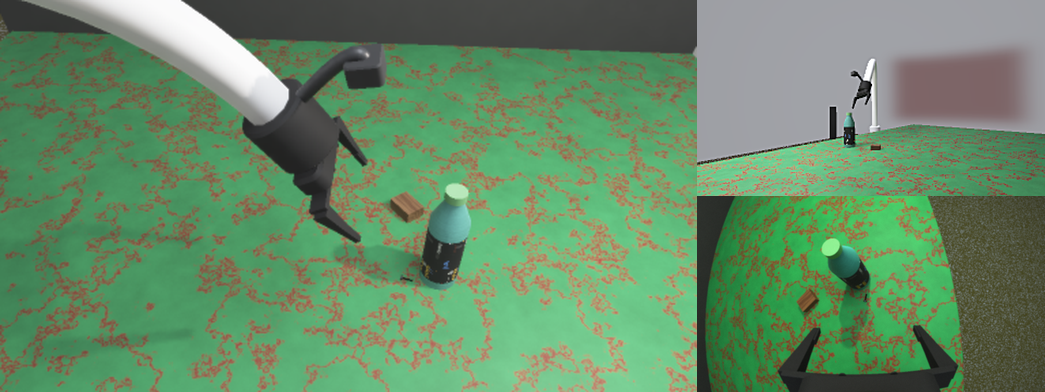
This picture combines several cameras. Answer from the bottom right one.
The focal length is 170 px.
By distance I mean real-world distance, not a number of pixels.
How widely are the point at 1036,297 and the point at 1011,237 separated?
657 mm

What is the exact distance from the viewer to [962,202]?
1388 millimetres

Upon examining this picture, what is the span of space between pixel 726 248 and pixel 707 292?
244mm

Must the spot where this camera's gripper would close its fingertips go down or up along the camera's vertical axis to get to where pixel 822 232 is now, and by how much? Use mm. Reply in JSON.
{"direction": "up", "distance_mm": 220}

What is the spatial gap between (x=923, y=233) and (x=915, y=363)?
1.047ft

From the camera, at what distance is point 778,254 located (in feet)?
1.579

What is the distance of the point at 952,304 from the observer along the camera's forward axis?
35.4 centimetres

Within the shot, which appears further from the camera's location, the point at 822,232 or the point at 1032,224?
the point at 1032,224

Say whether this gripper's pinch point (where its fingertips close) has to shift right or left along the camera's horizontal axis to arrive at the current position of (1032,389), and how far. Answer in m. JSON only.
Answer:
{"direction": "right", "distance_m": 1.563}

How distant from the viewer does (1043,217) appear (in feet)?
3.776

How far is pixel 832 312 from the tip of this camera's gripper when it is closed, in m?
0.241

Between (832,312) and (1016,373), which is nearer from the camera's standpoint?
(832,312)

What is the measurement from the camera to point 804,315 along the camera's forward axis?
0.417 m

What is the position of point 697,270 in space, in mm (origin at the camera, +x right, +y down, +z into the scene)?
(-843, -112, 498)

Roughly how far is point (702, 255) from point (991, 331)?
2.002 meters

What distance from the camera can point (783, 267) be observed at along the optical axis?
1.524ft

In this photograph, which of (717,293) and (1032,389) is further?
(1032,389)

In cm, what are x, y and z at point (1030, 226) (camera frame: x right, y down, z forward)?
(181.2, -77.1, 118.2)

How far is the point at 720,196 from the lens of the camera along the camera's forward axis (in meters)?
0.580

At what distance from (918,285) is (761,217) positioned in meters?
0.671

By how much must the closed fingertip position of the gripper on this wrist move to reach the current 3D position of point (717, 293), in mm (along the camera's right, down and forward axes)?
(-685, -40, 350)

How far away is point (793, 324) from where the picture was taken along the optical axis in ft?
1.372

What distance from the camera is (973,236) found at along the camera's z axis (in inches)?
51.23

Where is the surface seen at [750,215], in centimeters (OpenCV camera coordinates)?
(-56.1, -36.3, 58.1)

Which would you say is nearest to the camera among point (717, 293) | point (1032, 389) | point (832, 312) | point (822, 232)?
point (832, 312)

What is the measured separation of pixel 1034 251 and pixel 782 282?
2.146 meters

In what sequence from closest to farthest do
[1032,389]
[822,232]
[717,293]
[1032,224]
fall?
1. [822,232]
2. [717,293]
3. [1032,389]
4. [1032,224]
